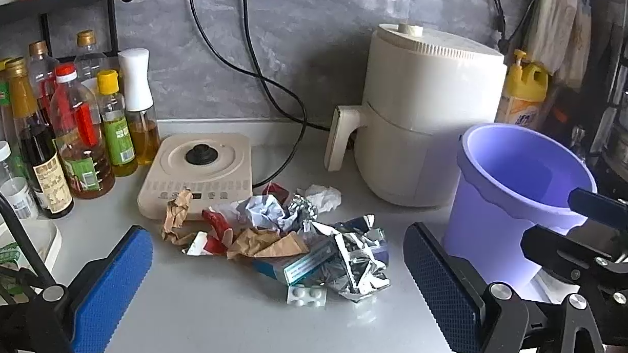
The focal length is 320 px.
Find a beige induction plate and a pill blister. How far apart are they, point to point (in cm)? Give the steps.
Beige induction plate: at (200, 169), depth ≈ 49.7 cm
Pill blister: at (306, 294), depth ≈ 30.6 cm
Gap across the image ≈ 19.3 cm
Depth gap = 49.7 − 30.6 = 19.1 cm
Distance = √(gap across the image² + depth gap²) = √(19.3² + 19.1²) = 27.2 cm
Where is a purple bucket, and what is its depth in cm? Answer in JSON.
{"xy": [471, 221], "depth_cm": 29.8}
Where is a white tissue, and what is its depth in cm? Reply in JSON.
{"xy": [325, 195], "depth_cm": 45.2}
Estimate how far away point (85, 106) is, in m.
0.40
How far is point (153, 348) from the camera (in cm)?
25.4
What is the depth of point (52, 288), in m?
0.06
